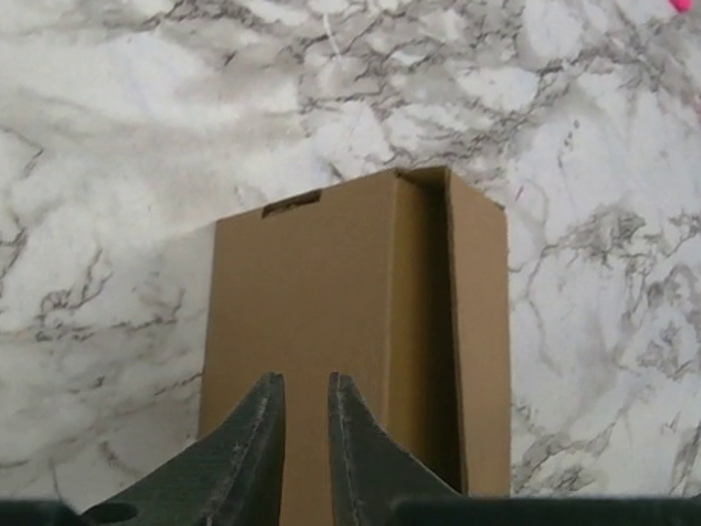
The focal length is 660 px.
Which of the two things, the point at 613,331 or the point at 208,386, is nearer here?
the point at 208,386

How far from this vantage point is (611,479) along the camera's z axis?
0.408 metres

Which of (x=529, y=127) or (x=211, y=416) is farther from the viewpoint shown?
(x=529, y=127)

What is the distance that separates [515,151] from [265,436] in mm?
305

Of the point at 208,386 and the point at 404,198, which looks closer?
the point at 404,198

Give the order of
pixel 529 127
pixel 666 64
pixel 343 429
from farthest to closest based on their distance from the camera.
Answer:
pixel 666 64, pixel 529 127, pixel 343 429

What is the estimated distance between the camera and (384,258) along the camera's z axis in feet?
0.580

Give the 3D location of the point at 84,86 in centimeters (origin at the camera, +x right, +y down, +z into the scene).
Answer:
(-8.7, -5.8, 21.8)

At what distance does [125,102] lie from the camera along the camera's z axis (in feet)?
0.745

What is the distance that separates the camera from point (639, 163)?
477mm

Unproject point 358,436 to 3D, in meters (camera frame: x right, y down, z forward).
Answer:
(0.001, 0.027, 0.102)

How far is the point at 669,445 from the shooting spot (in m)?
0.464

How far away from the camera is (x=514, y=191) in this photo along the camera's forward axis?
0.371 metres

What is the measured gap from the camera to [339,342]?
183mm

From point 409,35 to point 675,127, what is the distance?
0.297 meters

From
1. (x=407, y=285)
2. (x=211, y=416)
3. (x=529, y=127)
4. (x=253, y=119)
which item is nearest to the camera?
(x=407, y=285)

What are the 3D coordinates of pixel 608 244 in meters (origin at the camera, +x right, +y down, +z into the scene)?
(0.168, -0.011, 0.434)

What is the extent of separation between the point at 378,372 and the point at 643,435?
0.343m

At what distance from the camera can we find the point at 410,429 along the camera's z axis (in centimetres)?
16.4

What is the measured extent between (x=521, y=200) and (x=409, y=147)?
0.298 ft

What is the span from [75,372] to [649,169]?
426 millimetres

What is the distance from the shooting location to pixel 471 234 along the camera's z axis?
0.172 m

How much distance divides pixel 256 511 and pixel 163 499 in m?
0.018
